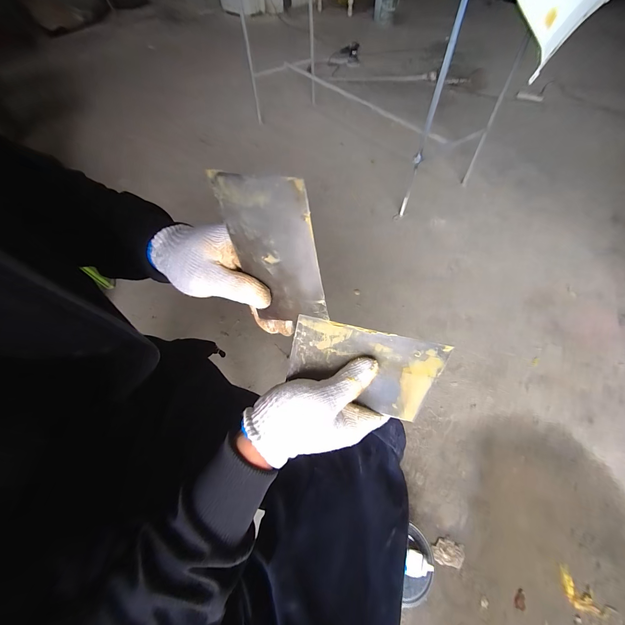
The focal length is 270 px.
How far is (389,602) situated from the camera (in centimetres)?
25.0

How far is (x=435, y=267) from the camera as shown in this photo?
130.6 centimetres

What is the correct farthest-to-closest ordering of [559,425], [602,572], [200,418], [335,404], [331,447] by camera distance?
[559,425] > [602,572] > [200,418] > [331,447] > [335,404]

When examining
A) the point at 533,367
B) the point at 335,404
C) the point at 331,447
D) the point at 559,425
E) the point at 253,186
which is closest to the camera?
the point at 253,186

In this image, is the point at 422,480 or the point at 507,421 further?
the point at 507,421

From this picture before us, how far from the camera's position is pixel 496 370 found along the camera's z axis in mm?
1048

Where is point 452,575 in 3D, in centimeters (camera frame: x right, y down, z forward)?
(38.0, 71.4, 74.2)

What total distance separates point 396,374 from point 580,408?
45.28 inches

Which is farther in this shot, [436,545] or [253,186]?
[436,545]

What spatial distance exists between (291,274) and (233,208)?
0.224 ft

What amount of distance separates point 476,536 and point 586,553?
0.940 feet

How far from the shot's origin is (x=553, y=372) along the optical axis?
1.033 metres

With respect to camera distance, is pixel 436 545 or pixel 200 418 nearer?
pixel 200 418

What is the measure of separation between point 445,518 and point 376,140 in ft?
6.668

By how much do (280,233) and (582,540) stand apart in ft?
3.896

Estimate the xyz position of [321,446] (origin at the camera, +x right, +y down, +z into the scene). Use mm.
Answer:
(8, 118, 240)

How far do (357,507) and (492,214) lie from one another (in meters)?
1.769

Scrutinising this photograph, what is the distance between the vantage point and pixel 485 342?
1.110 metres

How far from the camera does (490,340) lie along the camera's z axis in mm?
1112

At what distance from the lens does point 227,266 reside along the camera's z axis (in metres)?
0.242

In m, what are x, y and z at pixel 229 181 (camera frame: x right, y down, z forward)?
(-0.060, -0.094, 0.195)

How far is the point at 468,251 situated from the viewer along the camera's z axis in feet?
4.437

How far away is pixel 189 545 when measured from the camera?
0.207m
